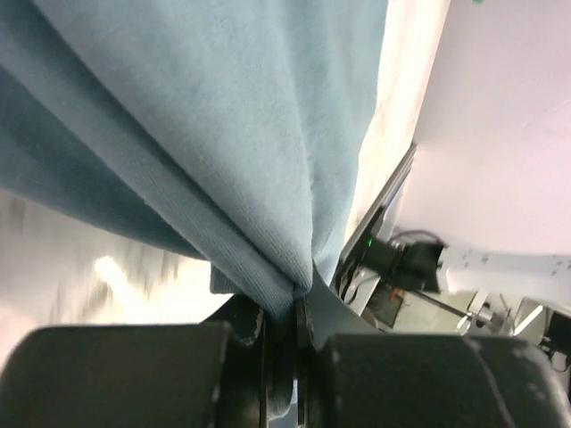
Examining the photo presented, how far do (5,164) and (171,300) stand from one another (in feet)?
0.410

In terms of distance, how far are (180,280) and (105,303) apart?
0.050m

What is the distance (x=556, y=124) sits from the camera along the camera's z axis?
0.636 m

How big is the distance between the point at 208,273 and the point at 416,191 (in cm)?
76.5

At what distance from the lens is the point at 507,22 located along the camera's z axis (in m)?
0.582

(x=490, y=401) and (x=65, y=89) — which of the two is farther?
(x=65, y=89)

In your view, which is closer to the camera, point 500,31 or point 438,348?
point 438,348

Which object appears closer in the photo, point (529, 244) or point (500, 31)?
point (500, 31)

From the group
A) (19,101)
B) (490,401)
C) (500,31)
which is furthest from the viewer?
(500,31)

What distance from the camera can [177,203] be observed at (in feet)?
0.293

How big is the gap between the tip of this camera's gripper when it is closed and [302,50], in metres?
0.112

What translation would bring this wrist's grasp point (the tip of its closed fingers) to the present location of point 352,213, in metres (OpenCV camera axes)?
(0.095, -0.021, 0.376)

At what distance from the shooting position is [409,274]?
0.577m

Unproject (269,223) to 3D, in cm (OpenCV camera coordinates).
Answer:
(-0.6, 0.2, 9.7)

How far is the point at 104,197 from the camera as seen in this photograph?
12.1 cm

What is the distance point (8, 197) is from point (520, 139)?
805 mm

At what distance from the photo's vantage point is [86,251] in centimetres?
14.2

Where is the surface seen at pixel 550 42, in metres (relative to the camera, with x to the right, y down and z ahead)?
(0.428, -0.284, 0.569)

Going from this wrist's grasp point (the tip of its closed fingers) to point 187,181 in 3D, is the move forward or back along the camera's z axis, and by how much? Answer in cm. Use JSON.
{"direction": "back", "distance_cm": 5.7}

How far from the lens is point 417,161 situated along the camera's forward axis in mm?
838

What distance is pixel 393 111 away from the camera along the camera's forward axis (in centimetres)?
49.5

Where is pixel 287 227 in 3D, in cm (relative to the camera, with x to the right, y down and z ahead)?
(-0.1, 0.4, 10.3)

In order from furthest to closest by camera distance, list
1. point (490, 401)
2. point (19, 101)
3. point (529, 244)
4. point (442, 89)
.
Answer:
point (529, 244) → point (442, 89) → point (19, 101) → point (490, 401)

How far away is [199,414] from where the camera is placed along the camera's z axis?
2.9 cm

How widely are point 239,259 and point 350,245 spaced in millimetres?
496

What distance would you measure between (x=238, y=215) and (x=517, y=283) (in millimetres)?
537

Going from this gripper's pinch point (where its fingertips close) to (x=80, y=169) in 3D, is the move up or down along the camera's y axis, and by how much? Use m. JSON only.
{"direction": "up", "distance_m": 0.034}
